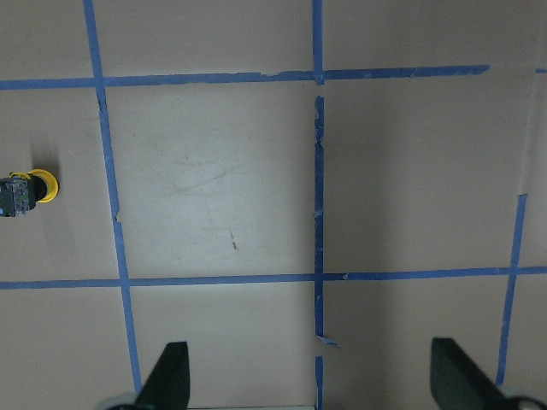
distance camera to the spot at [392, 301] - 50.0 cm
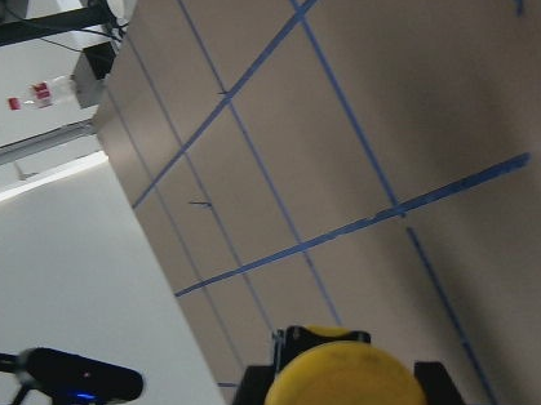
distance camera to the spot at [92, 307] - 245.7 cm
